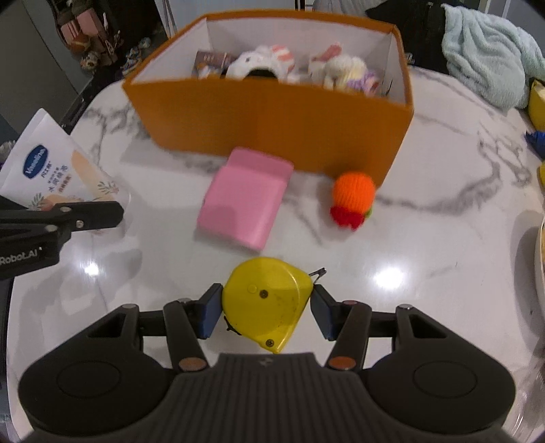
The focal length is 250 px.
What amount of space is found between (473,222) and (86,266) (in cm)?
48.4

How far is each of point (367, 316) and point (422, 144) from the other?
0.299 metres

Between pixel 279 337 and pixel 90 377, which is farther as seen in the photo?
pixel 279 337

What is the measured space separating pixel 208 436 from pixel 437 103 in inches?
18.31

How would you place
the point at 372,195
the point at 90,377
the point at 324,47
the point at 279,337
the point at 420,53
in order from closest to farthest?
the point at 90,377 < the point at 279,337 < the point at 372,195 < the point at 324,47 < the point at 420,53

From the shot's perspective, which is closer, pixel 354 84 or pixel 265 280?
pixel 265 280

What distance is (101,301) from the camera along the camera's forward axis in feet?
0.778

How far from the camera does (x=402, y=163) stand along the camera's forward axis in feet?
0.897

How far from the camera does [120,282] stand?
9.66 inches

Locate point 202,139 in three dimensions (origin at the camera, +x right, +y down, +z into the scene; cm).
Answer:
(-7.8, -10.0, 27.1)

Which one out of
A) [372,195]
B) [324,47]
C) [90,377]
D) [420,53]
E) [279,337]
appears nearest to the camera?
[90,377]

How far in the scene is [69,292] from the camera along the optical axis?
0.245 meters

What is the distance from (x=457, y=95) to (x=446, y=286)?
14.05 inches

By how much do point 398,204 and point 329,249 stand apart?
0.312ft

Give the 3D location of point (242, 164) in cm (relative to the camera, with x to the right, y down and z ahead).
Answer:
(-3.0, -6.7, 26.5)

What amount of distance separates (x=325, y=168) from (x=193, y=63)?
253 millimetres

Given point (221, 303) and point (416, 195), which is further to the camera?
point (416, 195)

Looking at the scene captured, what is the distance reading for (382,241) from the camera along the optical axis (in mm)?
239

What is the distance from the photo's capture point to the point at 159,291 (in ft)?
0.782

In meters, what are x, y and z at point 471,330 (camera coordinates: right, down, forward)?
(0.210, 0.107, 0.187)

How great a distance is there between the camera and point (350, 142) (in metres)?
0.213

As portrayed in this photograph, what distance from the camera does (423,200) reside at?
0.827 ft

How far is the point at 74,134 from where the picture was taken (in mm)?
367
